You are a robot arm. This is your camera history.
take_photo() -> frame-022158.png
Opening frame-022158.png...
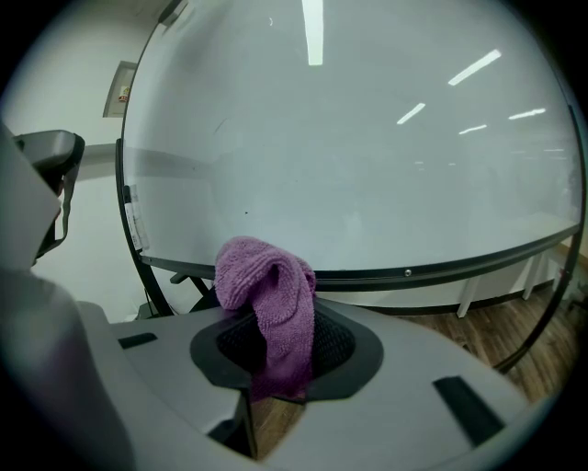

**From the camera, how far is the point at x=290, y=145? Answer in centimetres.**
31.6 centimetres

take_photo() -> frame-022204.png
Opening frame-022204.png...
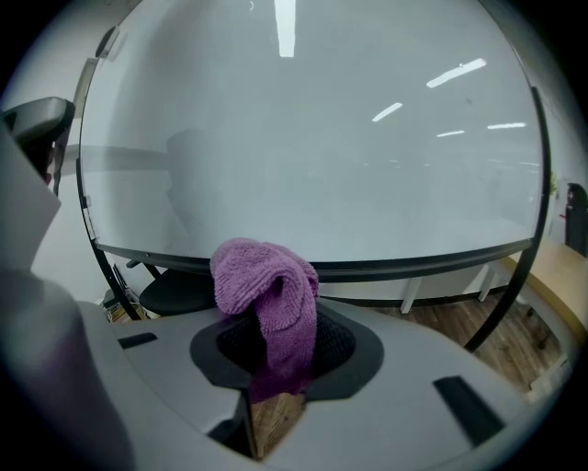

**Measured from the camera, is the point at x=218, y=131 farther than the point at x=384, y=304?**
Nope

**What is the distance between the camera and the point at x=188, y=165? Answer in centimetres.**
35.0 centimetres

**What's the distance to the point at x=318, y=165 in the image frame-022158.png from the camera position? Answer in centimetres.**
30.6 centimetres

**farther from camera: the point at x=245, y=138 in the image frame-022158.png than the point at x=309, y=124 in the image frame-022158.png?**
Yep

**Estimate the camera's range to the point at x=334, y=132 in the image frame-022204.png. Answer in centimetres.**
27.7 centimetres

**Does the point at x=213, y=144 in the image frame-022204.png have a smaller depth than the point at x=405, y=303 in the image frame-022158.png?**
Yep

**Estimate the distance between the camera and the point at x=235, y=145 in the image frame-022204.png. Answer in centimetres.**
31.8 centimetres

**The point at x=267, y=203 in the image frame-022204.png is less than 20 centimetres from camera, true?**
Nope

